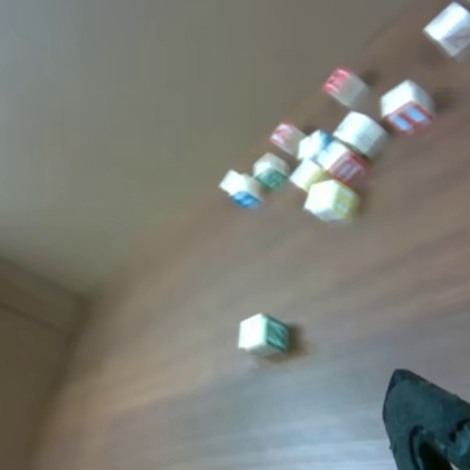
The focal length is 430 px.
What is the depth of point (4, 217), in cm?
93.9
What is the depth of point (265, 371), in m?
0.41
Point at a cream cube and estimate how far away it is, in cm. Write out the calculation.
Pixel: (332, 204)
Edges: (309, 190), (354, 212)
Span in pixels = sqrt((354 - 309)**2 + (212 - 190)**2) = 50 px
Real span ~ 4.8 cm
Distance from the camera = focal length * real span / span in pixels = 430 * 4.8 / 50 = 41.3 cm
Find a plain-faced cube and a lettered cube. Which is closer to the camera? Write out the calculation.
Plain-faced cube: pixel (265, 333), depth ~ 39.7 cm
Lettered cube: pixel (346, 86), depth ~ 49.7 cm
Depths: 39.7 < 49.7
Closer to the camera: plain-faced cube
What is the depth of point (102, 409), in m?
0.69
